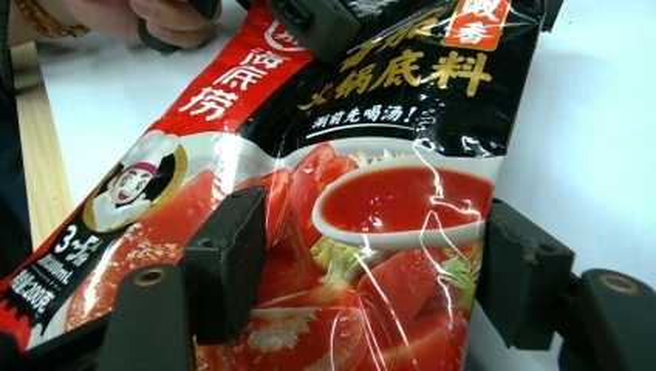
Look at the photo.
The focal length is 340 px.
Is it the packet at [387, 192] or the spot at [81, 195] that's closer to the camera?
The packet at [387, 192]
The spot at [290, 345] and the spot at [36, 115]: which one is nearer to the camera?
The spot at [290, 345]
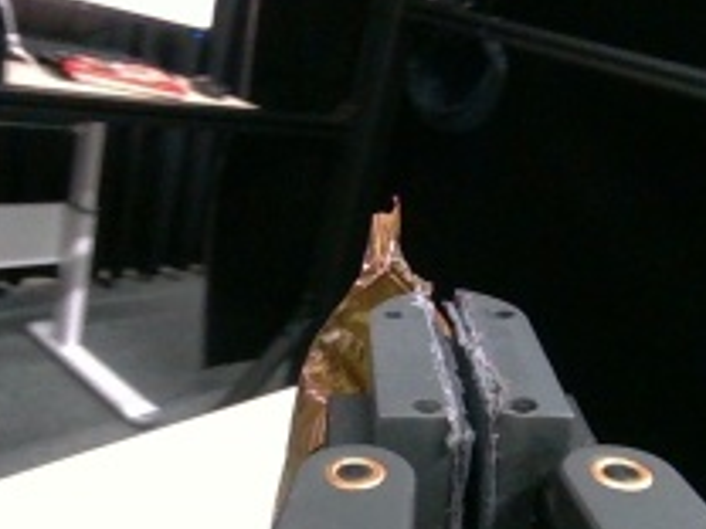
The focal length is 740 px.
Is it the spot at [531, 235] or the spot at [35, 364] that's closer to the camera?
The spot at [531, 235]
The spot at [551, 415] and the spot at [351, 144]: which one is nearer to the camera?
The spot at [551, 415]
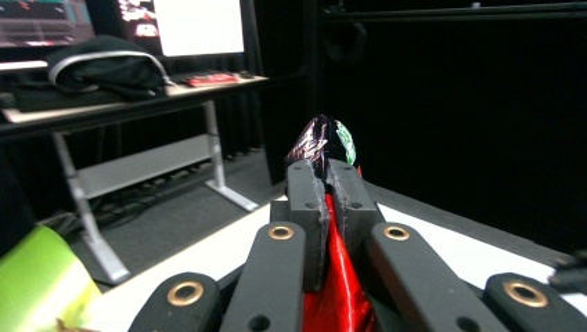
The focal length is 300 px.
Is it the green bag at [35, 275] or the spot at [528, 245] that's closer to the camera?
The green bag at [35, 275]
